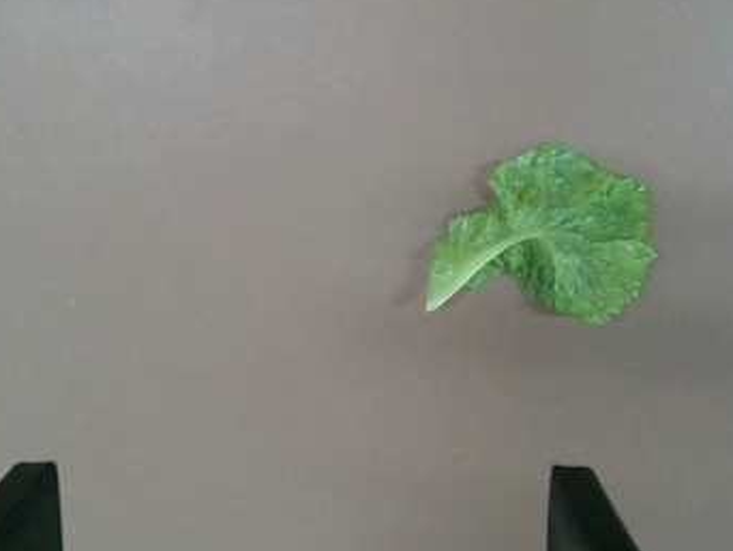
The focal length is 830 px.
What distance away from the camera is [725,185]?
597mm

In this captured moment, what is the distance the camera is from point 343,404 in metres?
0.63

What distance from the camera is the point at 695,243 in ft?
1.99

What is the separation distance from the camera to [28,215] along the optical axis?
60.6 cm

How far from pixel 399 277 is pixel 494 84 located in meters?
0.15

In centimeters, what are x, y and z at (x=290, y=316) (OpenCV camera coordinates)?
(-5.6, 2.9, 62.0)

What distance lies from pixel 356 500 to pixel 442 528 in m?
0.07

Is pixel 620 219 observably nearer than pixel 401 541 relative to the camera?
Yes

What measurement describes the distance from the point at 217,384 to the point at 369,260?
0.15 m

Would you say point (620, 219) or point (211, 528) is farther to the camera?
point (211, 528)

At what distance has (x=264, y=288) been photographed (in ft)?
2.02

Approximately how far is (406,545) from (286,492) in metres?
0.10

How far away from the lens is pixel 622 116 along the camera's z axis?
58.7 cm

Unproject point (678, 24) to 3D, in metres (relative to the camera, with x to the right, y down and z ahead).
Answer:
(0.220, -0.177, 0.573)

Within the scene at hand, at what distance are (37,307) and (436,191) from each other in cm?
30.8

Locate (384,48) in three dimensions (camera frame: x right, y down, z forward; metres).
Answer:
(0.013, -0.161, 0.578)

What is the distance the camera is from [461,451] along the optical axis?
641 millimetres

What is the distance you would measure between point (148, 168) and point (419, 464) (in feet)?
0.98

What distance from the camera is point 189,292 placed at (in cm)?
61.7

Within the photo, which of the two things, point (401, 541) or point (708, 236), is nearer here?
point (708, 236)

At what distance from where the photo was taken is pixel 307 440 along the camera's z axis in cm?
64.1
